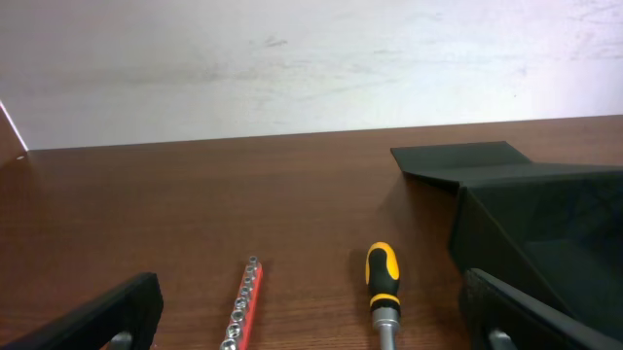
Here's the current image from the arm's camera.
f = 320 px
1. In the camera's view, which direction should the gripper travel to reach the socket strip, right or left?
Left
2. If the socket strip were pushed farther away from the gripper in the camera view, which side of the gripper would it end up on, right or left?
Left
